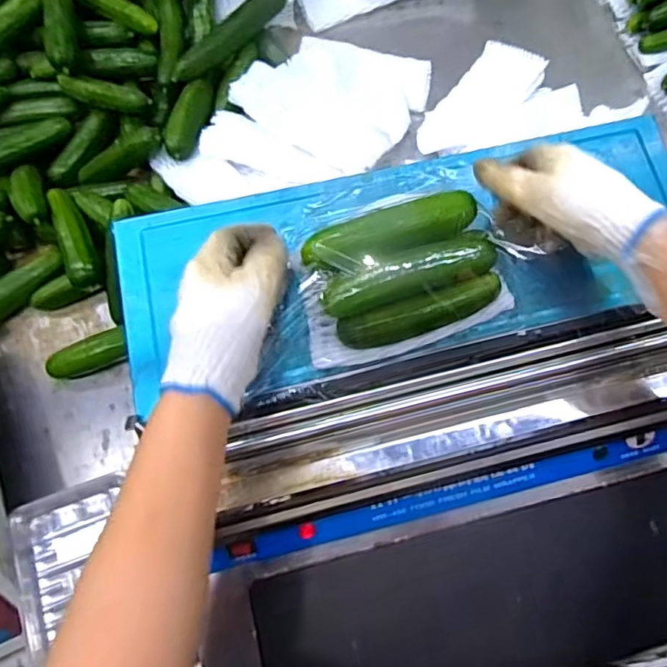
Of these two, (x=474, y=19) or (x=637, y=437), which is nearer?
(x=637, y=437)

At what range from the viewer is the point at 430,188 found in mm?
484

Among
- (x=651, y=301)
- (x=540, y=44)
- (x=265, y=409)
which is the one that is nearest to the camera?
(x=651, y=301)

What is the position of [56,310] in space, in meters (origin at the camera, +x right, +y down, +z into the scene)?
(-0.297, -0.026, 0.681)

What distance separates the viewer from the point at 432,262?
0.393 meters

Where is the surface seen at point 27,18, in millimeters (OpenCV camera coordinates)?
(-336, -356, 695)

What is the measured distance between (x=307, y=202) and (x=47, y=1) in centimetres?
43.5

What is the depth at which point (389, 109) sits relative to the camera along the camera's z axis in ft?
2.206

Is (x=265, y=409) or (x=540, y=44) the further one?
(x=540, y=44)

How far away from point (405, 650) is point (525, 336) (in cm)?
26.2

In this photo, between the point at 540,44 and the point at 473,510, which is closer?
the point at 473,510

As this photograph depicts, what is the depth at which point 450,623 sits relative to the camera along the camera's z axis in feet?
1.461

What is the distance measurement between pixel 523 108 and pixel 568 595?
1.701 ft

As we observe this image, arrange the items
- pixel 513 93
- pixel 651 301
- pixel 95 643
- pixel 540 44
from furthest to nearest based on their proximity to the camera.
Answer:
pixel 540 44
pixel 513 93
pixel 651 301
pixel 95 643

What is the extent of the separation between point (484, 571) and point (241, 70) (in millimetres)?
622

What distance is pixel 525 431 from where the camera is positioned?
41.9 cm

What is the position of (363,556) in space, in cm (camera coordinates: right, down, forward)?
(3.0, 18.0, 46.4)

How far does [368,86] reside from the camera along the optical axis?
2.228 ft

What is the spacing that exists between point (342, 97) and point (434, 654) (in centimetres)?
58.2

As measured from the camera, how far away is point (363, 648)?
17.55 inches

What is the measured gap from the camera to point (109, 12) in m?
0.706

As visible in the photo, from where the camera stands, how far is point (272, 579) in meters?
0.458

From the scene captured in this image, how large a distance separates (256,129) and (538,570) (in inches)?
21.10
